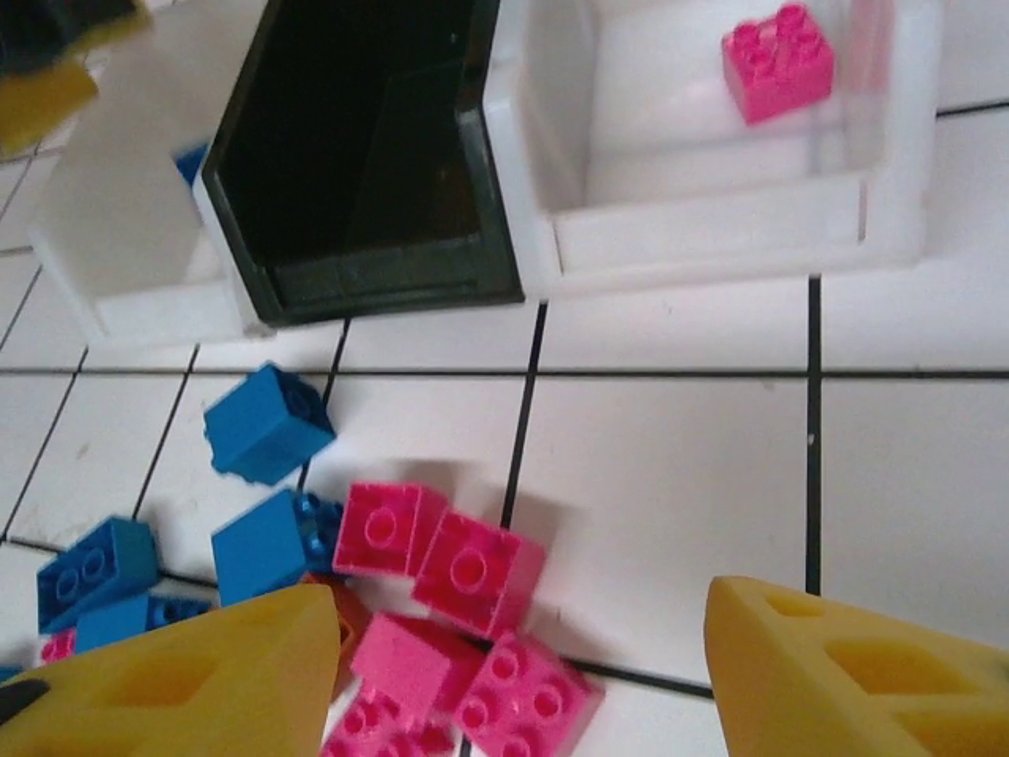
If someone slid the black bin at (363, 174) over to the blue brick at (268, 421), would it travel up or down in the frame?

Down

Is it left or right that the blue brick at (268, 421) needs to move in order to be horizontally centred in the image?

Right

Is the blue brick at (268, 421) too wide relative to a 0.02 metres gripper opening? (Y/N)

Y

